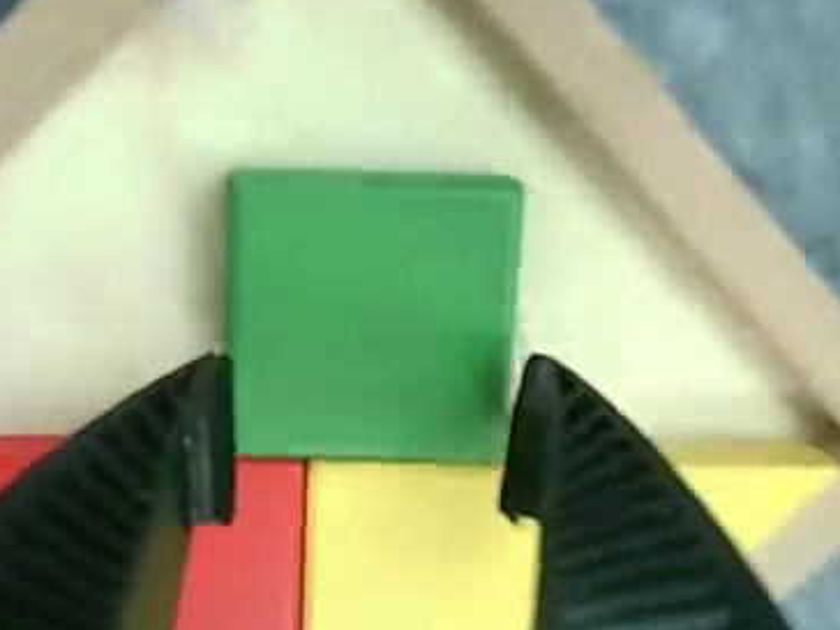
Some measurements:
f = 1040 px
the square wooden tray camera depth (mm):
124
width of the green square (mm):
35
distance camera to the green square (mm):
126
